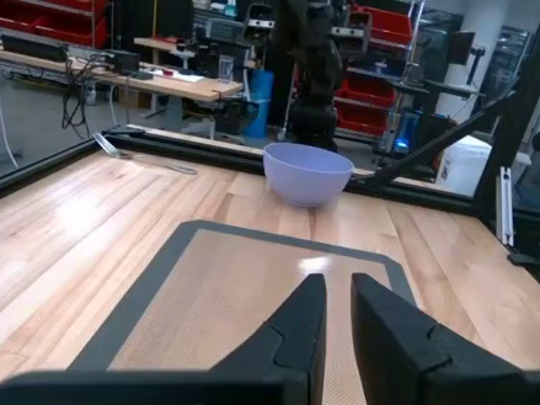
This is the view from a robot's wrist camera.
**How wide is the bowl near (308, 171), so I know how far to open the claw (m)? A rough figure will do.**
0.13 meters.

